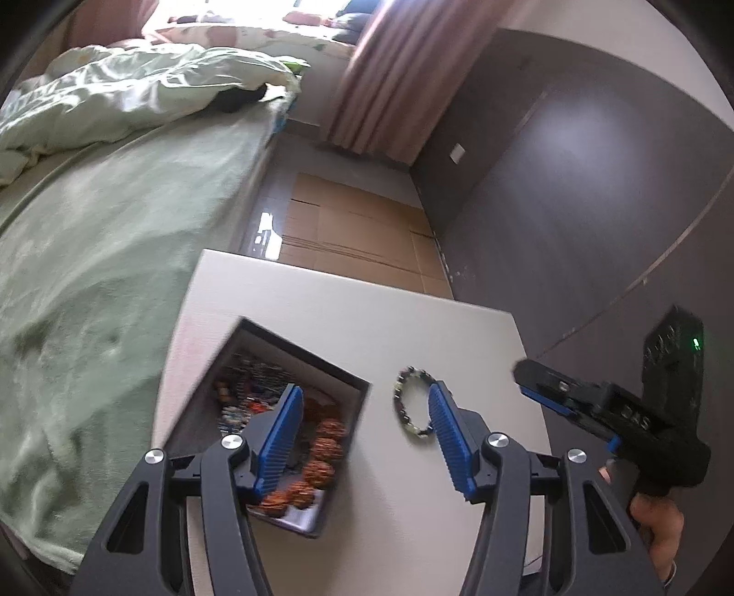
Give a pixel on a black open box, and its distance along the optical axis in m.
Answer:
(293, 367), 0.199 m

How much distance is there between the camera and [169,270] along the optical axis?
0.237 meters

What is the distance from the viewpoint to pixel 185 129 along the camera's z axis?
37.7cm

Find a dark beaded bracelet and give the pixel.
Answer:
(409,404)

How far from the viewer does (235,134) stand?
1.400 feet

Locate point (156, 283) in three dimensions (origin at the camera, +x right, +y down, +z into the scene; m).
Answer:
(-0.209, -0.030, 0.222)

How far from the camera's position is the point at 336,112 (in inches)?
48.37

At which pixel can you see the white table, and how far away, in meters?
(412, 321), 0.327 meters

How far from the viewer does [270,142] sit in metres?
0.796

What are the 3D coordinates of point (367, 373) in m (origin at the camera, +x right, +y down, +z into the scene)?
(0.001, 0.058, 0.267)

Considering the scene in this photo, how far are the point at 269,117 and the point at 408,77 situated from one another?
96.9 centimetres

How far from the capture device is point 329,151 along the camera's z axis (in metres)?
1.431

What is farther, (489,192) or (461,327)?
(489,192)

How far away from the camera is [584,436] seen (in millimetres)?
499

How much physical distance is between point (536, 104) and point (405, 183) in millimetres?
945

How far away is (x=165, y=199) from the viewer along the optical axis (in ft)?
0.906

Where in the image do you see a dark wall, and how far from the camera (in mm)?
(573, 184), 604 mm

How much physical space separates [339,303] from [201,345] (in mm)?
149

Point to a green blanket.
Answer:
(91,229)

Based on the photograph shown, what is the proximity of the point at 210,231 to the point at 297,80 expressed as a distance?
3.515 feet

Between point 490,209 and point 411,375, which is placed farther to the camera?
point 490,209
